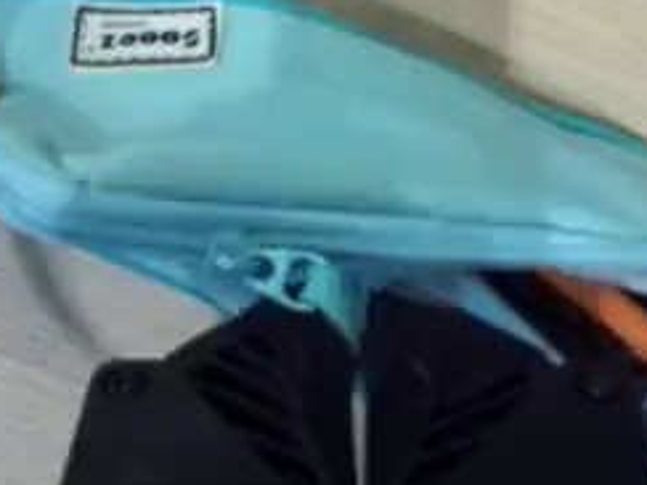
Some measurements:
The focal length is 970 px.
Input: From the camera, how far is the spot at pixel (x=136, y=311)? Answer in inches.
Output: Roughly 11.8 inches from the viewpoint.
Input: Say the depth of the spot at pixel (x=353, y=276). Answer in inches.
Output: Its depth is about 7.8 inches.
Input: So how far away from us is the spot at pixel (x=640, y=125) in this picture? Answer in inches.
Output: Roughly 11.3 inches from the viewpoint.
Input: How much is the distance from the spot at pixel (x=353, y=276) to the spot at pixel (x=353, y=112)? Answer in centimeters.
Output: It's about 3.9 centimeters.
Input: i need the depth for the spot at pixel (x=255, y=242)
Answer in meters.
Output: Roughly 0.199 meters from the viewpoint.
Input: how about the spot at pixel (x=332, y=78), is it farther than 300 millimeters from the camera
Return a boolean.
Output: false
